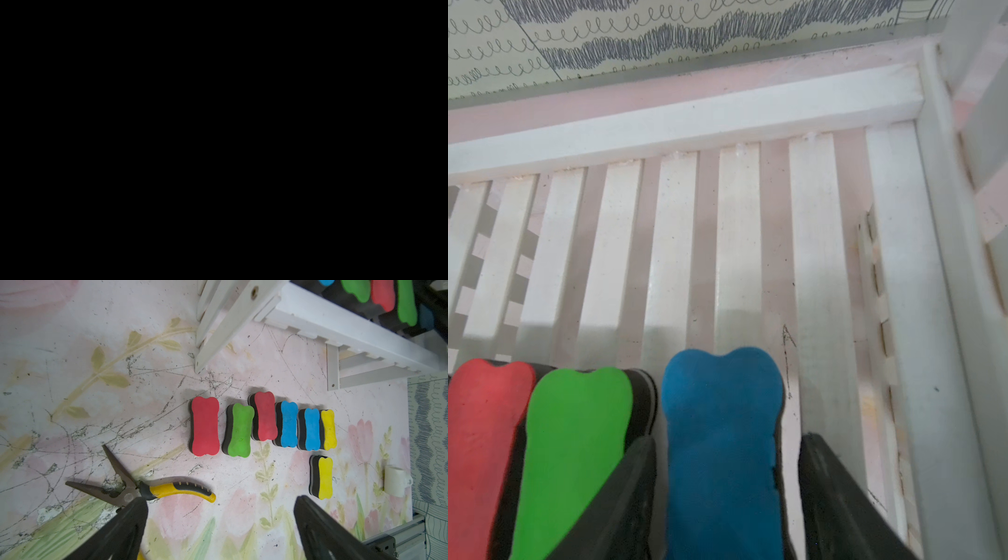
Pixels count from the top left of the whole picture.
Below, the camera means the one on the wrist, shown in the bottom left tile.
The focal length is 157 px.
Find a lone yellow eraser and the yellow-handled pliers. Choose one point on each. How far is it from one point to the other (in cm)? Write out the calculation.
Lone yellow eraser: at (325, 477), depth ≈ 29.0 cm
Yellow-handled pliers: at (178, 489), depth ≈ 19.2 cm
Gap in the image plane ≈ 24.4 cm
Depth gap = 29.0 − 19.2 = 9.8 cm
Distance = √(gap in the image plane² + depth gap²) = √(24.4² + 9.8²) = 26.3 cm
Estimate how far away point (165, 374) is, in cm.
20.6
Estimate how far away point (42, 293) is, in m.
0.160
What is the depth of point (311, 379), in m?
0.315
